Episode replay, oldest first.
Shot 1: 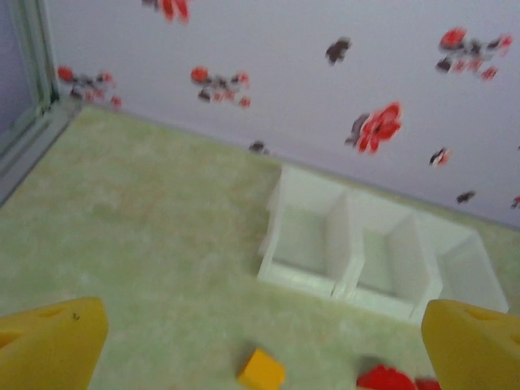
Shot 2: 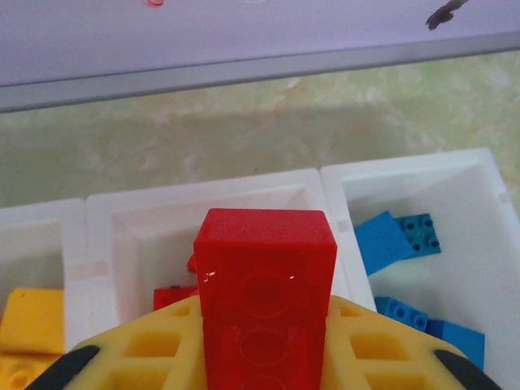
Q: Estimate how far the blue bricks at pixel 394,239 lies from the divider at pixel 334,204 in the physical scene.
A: 2.5 inches.
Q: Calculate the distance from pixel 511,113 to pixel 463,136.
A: 2.8 inches.
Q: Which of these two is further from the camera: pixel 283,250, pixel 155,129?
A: Pixel 155,129.
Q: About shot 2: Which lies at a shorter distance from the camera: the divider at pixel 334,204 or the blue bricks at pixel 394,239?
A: The divider.
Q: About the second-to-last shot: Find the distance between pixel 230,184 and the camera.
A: 21.7 inches.
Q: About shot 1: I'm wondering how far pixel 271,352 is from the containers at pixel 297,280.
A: 3.7 inches.
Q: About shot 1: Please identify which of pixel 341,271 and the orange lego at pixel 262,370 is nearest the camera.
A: The orange lego at pixel 262,370.
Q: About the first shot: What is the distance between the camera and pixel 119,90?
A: 23.0 inches.
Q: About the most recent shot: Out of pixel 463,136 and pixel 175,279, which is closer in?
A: Pixel 175,279.
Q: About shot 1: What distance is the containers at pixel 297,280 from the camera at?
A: 16.7 inches.
